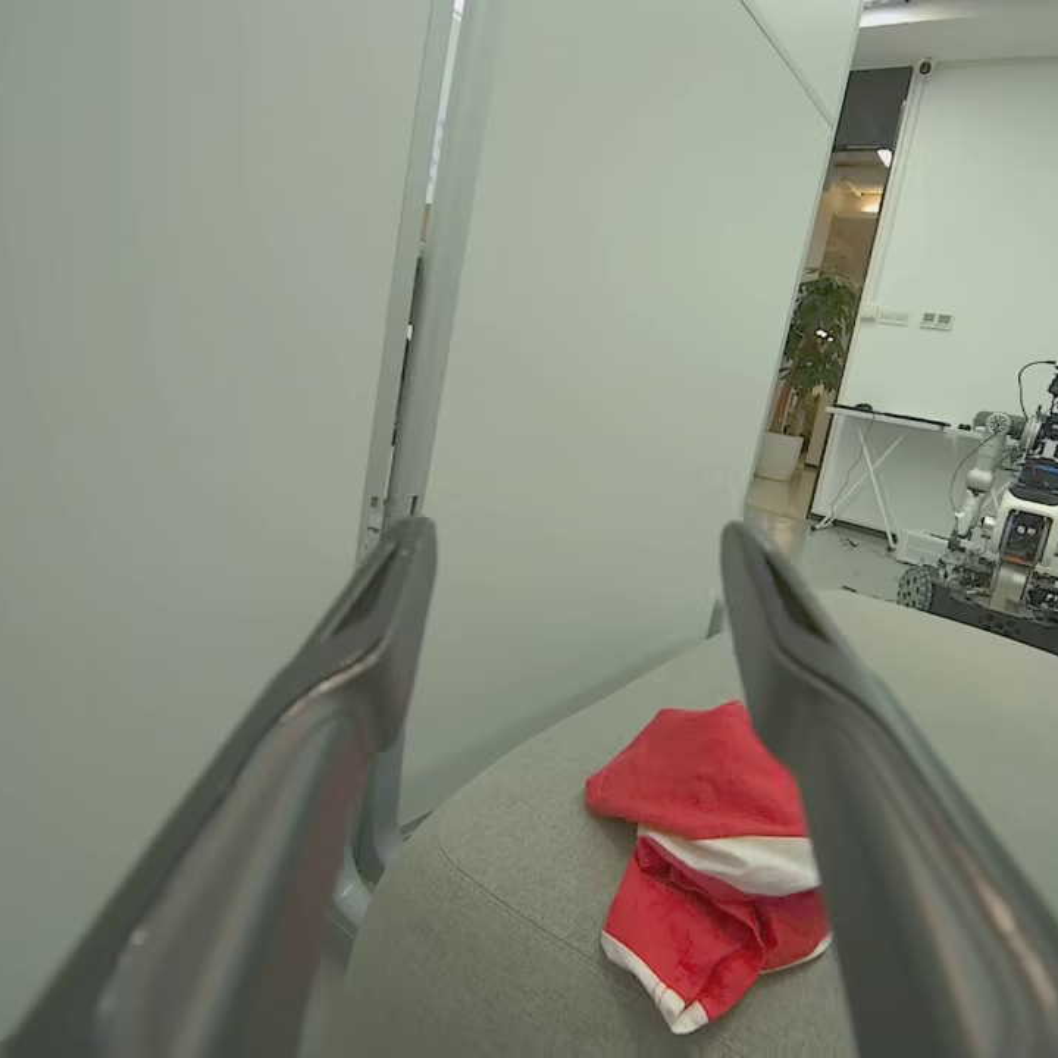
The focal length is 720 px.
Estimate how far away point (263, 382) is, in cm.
57.7
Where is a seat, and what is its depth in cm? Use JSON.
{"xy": [479, 972], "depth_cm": 42.6}
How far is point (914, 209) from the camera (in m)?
3.62
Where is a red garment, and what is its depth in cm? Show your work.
Location: (714, 916)
Edge pixels: (666, 709), (731, 1006)
Apparent size = √((731 - 666)² + (1006 - 709)²) = 304 px
Actual size ≈ 18.1 cm
Distance from the camera = focal length × actual size / apparent size = 720 × 18.1 / 304 = 42.9 cm
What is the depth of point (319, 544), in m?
0.66
